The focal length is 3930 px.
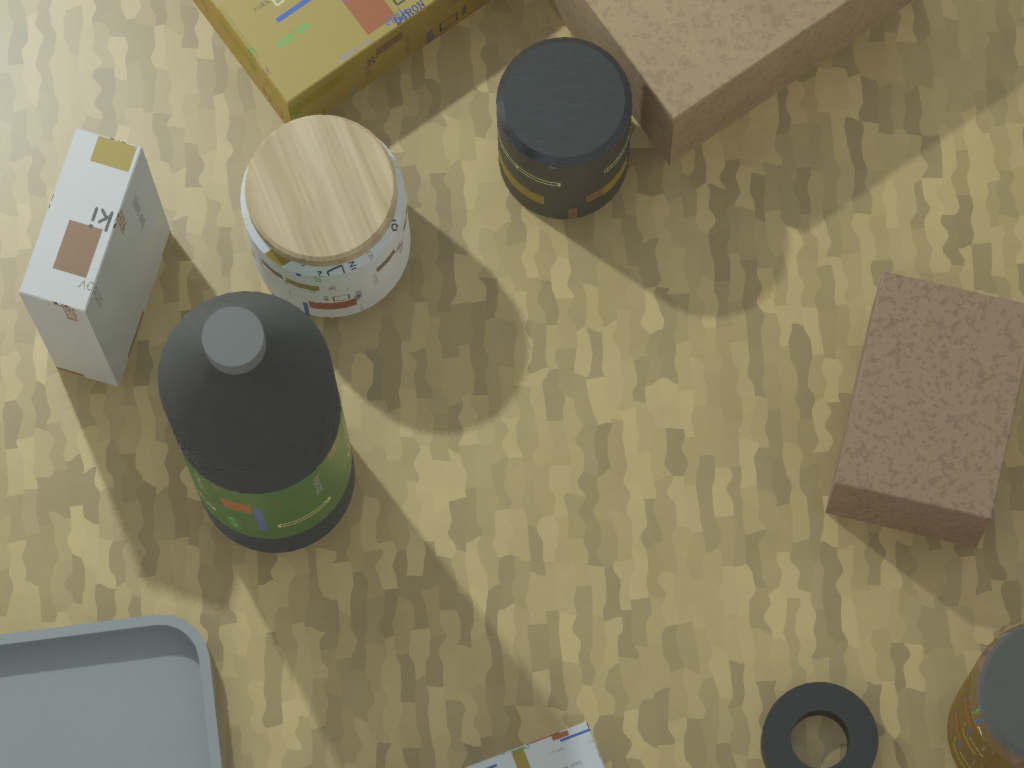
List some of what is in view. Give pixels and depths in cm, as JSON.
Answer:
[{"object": "can", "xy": [563, 127], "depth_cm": 213.0}, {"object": "bottle", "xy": [258, 420], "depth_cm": 194.1}]

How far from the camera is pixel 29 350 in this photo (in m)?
2.217

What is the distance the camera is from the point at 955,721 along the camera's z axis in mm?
2110

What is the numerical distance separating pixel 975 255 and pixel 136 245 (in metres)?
0.474

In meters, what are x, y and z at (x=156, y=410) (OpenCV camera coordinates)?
(-0.200, 0.015, 2.208)

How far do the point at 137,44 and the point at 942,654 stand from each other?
0.576 m

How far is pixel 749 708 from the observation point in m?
2.164

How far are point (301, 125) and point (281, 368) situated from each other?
239mm

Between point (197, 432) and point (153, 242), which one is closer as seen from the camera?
point (197, 432)

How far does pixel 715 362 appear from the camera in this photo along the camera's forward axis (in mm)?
2211

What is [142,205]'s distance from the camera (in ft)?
6.962

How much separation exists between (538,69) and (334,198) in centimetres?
13.2

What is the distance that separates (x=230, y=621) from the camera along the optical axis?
2.179 meters

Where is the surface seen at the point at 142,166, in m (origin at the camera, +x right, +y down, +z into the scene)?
(-0.196, -0.116, 2.090)

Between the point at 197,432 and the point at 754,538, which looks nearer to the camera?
the point at 197,432

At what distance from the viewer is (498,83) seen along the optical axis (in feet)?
7.389

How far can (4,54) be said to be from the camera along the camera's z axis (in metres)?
2.259
